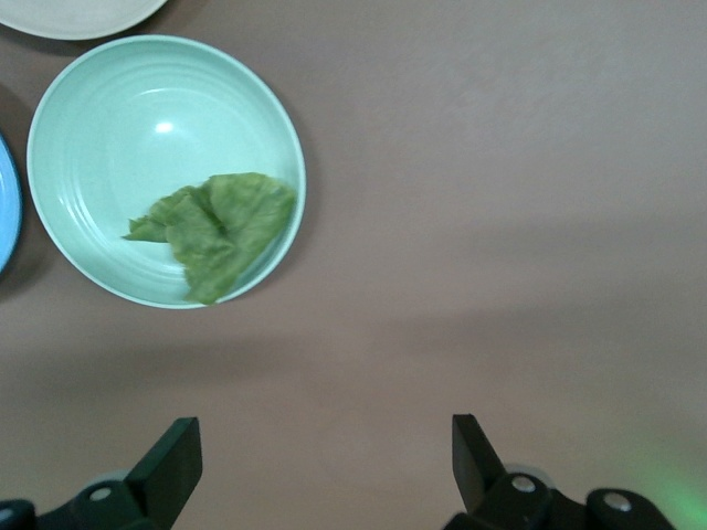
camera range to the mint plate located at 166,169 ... 326 mm
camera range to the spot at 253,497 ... 405 mm
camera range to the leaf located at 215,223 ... 314 mm
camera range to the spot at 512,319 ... 381 mm
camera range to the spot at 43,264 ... 339 mm
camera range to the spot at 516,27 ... 325 mm
